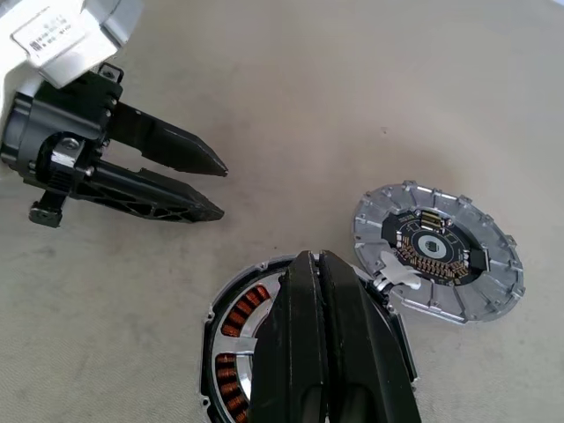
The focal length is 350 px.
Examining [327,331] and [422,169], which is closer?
[327,331]

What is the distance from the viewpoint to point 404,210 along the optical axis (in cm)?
20.2

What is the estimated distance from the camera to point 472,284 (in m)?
0.169

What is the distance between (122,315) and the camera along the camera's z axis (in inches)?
6.77

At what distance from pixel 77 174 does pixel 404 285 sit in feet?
0.517

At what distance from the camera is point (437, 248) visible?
18.8 centimetres

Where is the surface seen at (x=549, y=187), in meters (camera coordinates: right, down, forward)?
(0.198, -0.018, 0.255)

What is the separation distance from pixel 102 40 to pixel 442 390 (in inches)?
8.26

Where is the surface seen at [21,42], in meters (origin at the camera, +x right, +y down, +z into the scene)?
(-0.092, -0.060, 0.123)

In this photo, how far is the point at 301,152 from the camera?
256 mm

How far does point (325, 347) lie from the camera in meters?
0.067

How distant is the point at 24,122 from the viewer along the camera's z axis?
0.142m

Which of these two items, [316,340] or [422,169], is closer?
[316,340]

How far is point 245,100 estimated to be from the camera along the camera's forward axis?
29.0cm

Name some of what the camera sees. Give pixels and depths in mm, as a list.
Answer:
- lid [439,250]: 187 mm
- motor housing [231,339]: 144 mm

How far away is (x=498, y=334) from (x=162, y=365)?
0.170 metres

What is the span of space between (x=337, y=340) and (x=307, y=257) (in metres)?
0.030

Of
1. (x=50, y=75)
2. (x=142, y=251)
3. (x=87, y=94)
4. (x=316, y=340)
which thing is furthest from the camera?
(x=142, y=251)
